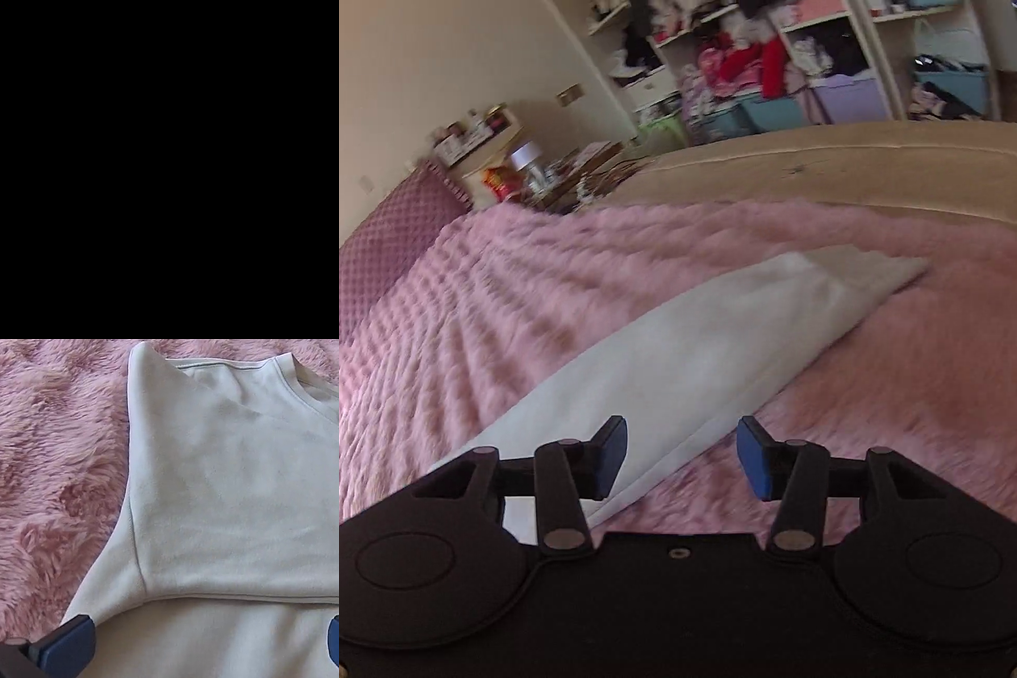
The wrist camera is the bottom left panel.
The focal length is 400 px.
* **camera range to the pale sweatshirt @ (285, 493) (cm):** 28.1
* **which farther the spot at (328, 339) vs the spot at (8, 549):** spot at (328, 339)
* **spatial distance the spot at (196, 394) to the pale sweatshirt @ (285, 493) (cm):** 12.4
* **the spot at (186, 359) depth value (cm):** 38.9
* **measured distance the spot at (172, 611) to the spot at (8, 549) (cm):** 9.8
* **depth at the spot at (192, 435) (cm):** 30.5
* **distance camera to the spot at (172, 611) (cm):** 20.8
